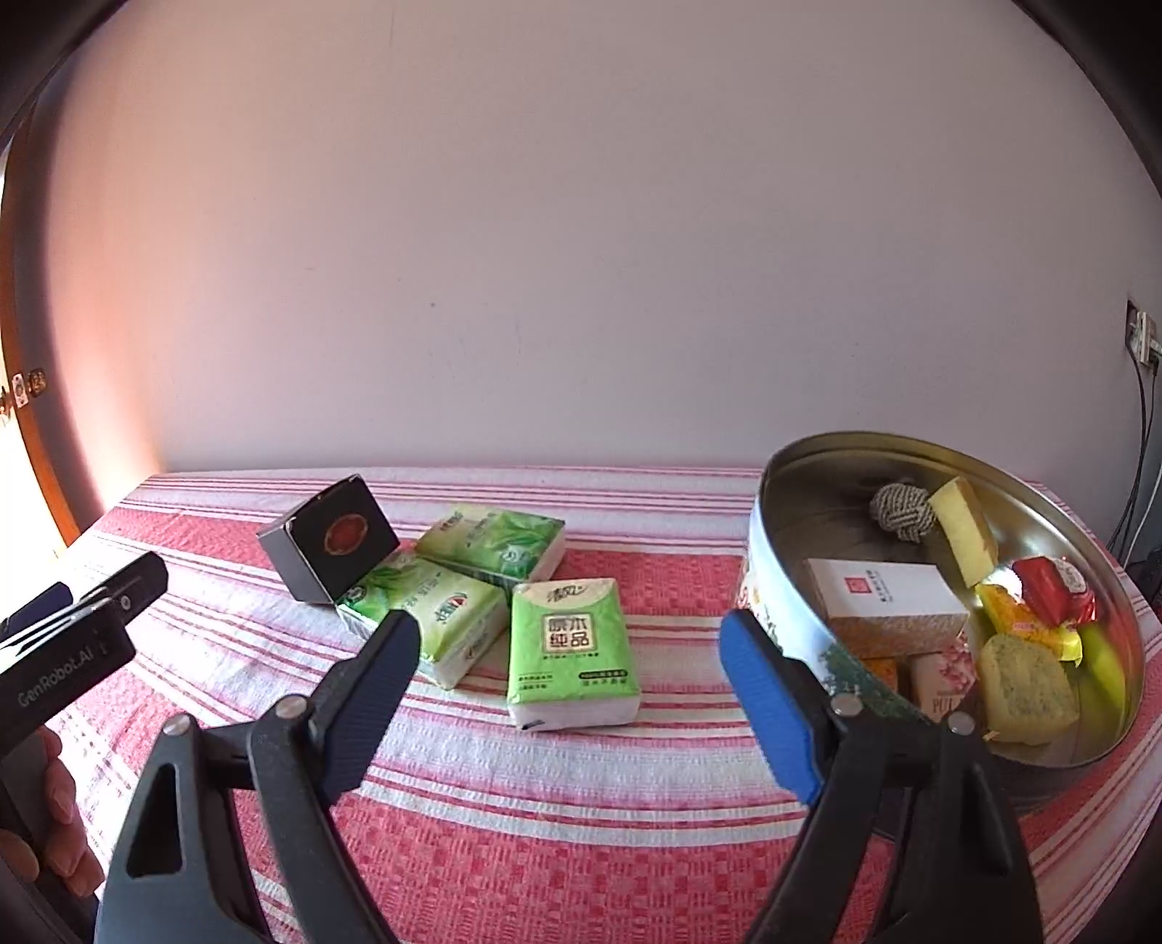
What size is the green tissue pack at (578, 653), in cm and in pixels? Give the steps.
Physical size ≈ 4.7 cm
Endpoints: (509, 659), (631, 649)
Size in the image = √((631 - 509)² + (659 - 649)²) = 122 px
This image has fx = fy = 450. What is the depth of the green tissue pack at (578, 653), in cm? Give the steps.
Distance = focal length × physical size / size in the image = 450 × 4.7 / 122 = 17.3 cm
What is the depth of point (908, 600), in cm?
13.7
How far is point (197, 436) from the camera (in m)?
0.391
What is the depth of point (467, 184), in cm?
25.7
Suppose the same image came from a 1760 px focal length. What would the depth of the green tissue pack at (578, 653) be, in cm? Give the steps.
Distance = focal length × physical size / size in the image = 1760 × 4.7 / 122 = 67.8 cm
